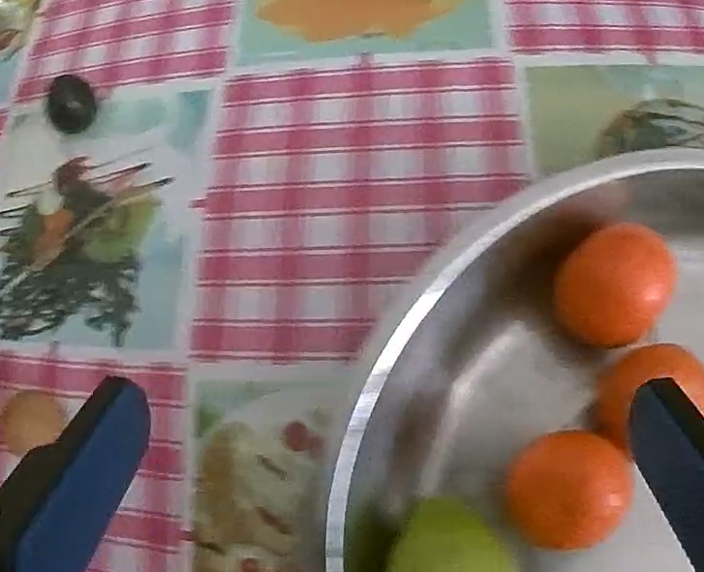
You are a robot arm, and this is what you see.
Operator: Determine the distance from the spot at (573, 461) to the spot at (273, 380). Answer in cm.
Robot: around 10.2 cm
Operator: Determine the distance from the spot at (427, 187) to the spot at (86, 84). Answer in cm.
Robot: around 16.0 cm
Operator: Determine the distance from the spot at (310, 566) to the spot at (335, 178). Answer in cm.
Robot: around 13.7 cm
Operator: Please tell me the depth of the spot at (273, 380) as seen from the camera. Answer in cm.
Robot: around 20.1 cm
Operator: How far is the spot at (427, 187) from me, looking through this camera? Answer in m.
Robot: around 0.214 m
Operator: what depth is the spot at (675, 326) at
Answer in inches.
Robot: around 7.2 in
